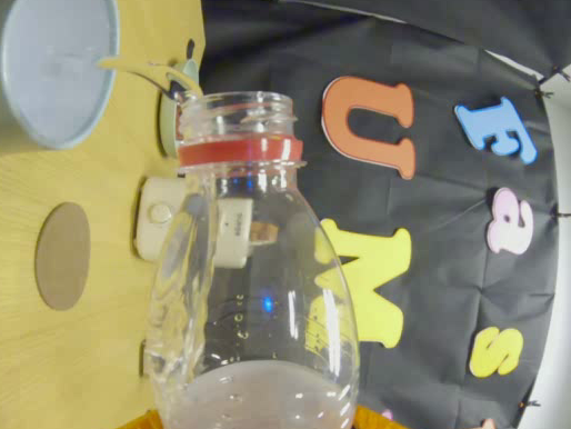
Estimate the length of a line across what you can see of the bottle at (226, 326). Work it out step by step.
Real span: about 5.7 cm
Opposite edges: (148, 326), (356, 326)
Span in the image = 356 - 148 = 208 px
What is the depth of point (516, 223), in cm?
108.4
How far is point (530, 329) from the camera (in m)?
1.12
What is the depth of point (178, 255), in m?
0.09
